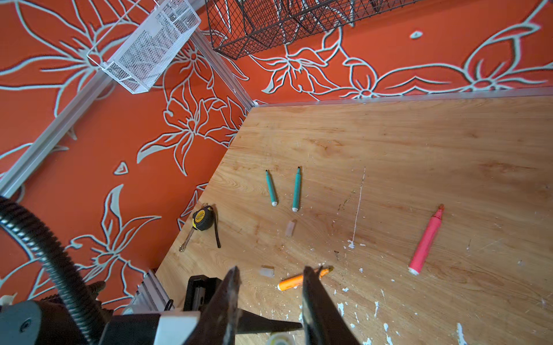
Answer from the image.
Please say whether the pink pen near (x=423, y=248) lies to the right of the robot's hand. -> yep
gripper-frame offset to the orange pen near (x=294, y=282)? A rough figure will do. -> right by 5 centimeters; down by 30 centimeters; forward by 20 centimeters
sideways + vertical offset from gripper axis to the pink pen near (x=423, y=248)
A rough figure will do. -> right by 26 centimeters; down by 17 centimeters
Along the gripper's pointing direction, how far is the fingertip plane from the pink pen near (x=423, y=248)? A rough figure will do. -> approx. 17 centimeters
